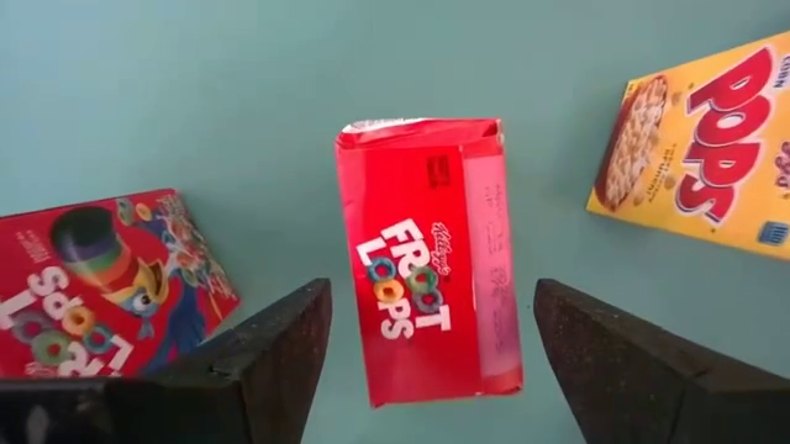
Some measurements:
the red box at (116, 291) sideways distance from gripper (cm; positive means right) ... -11.5
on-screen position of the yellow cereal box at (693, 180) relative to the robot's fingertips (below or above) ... above
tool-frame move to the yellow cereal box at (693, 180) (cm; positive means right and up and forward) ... (10.1, 2.0, 5.1)
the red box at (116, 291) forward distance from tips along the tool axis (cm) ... 3.3
